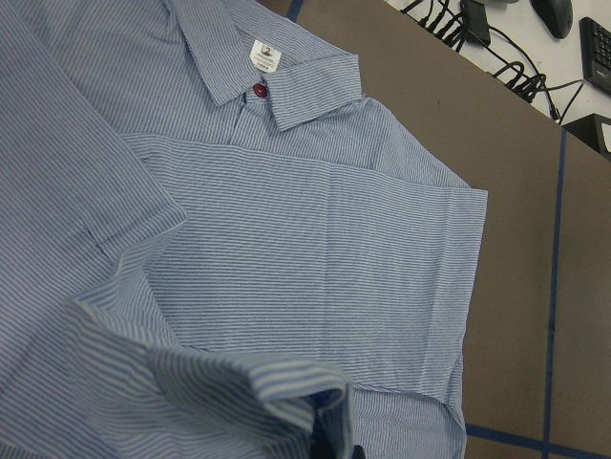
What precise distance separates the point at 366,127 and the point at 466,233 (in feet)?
0.495

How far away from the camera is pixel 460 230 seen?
1.494ft

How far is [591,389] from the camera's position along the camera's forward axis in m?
0.522

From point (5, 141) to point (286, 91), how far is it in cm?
21.6

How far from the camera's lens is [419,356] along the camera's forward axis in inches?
15.63

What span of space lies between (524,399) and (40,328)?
17.81 inches

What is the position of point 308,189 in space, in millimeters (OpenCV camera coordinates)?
(2, -36, 379)

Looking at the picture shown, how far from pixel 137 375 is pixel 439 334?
293 millimetres

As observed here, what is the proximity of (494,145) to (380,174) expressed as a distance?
184mm

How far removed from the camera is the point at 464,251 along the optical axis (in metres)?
0.450

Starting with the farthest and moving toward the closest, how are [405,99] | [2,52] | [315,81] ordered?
[405,99], [315,81], [2,52]

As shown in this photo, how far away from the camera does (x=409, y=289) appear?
0.416m

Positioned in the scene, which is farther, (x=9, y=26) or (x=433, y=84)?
(x=433, y=84)

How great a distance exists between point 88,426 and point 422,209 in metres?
0.334

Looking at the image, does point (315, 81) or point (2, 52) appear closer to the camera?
point (2, 52)

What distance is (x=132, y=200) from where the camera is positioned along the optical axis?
1.005 ft

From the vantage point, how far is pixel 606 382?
539 mm

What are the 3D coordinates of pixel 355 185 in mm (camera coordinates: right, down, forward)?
(45, -42, 403)

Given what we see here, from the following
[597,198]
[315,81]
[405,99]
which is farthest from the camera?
[597,198]

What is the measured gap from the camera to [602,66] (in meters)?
0.863

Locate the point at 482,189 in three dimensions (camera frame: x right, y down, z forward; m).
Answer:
(0.196, -0.047, 0.494)

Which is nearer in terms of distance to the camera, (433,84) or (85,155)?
(85,155)

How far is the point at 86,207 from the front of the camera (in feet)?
0.958
